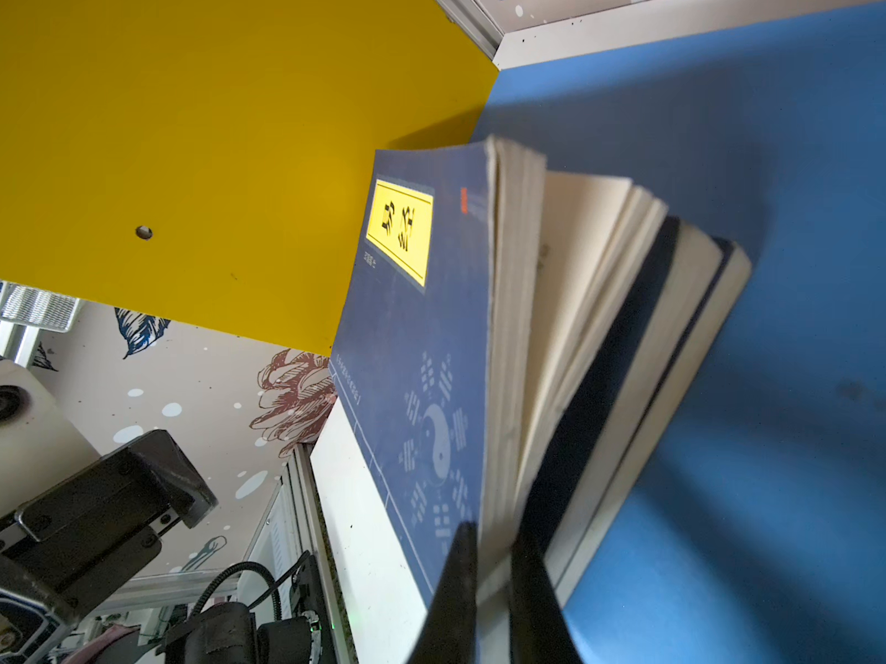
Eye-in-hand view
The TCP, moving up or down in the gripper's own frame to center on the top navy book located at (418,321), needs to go 0.028 metres up.
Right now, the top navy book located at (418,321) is 0.071 metres from the gripper tips.
